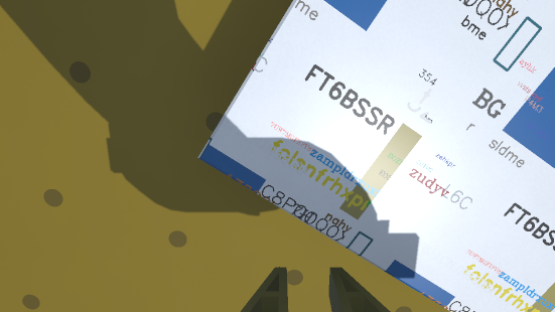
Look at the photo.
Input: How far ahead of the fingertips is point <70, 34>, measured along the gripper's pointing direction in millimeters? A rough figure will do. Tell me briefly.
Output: 45 millimetres ahead.
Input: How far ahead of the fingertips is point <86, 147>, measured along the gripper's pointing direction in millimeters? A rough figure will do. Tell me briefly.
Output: 45 millimetres ahead.
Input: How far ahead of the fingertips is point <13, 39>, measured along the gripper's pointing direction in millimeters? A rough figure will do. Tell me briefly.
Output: 45 millimetres ahead.
